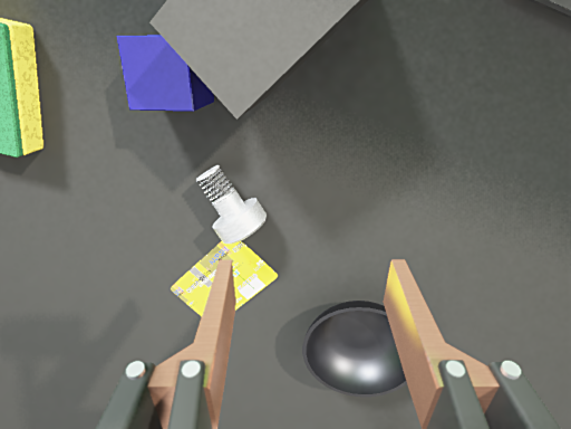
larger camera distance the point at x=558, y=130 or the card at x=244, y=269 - The card at x=244, y=269.
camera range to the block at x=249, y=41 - 0.165 m.
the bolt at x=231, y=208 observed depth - 0.260 m.
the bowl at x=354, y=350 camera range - 0.328 m.
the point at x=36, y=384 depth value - 0.416 m.
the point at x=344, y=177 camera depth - 0.268 m.
